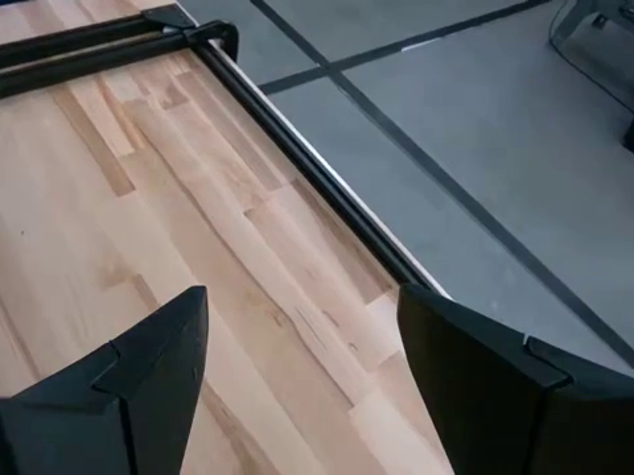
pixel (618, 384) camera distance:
6 centimetres
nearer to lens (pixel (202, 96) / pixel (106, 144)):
pixel (106, 144)
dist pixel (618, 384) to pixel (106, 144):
54 centimetres
